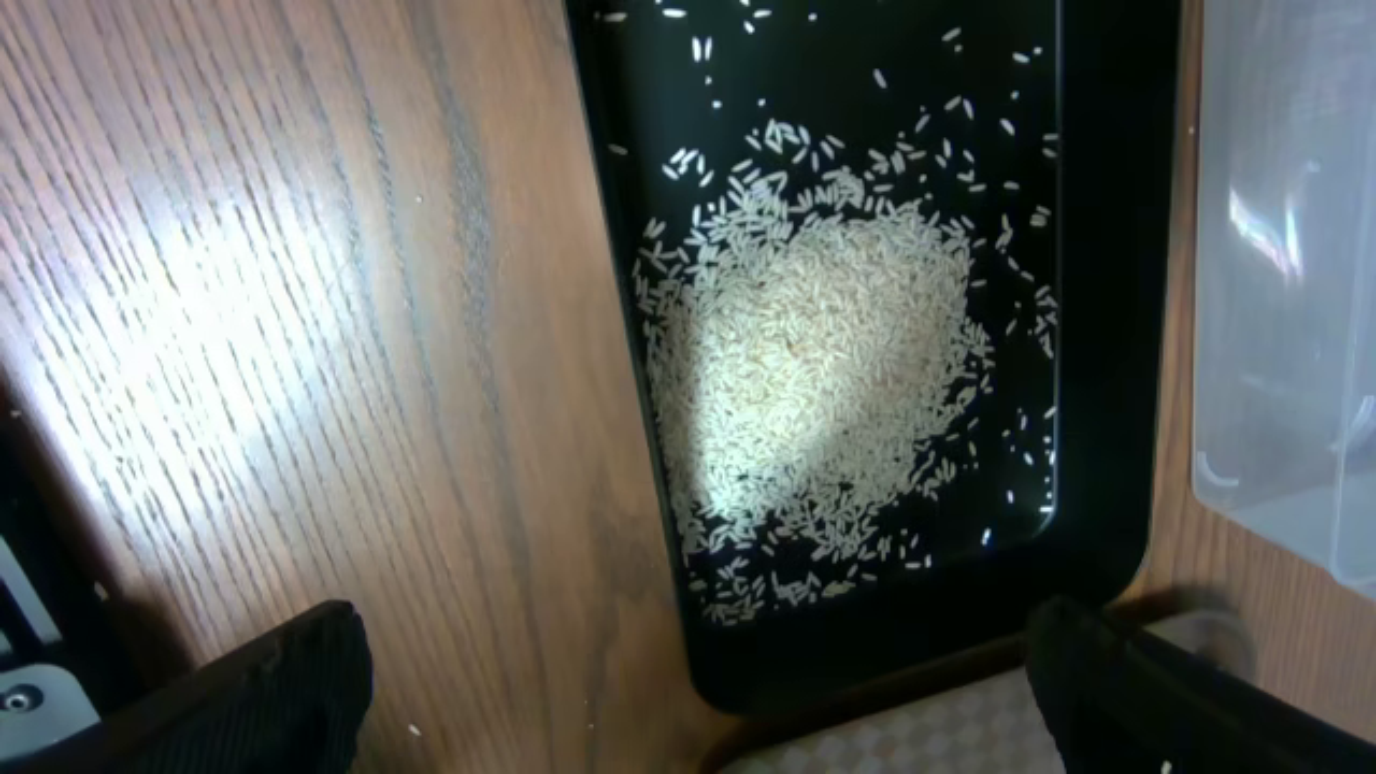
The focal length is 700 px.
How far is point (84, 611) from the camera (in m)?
0.219
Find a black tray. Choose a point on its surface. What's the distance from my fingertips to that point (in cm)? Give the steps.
Where the fingertips would meet: at (686, 636), depth ≈ 9.5 cm
Black tray: at (770, 663), depth ≈ 28.0 cm
Ahead = object depth − fingertip depth = 28.0 − 9.5 = 18.5 cm
Right of the fingertips ≈ 3.2 cm
Down from the fingertips ≈ 7.7 cm
Distance = √(ahead² + right² + down²) = √(18.5² + 3.2² + 7.7²) = 20.3 cm
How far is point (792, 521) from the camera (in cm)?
27.7
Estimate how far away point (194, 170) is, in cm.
20.1
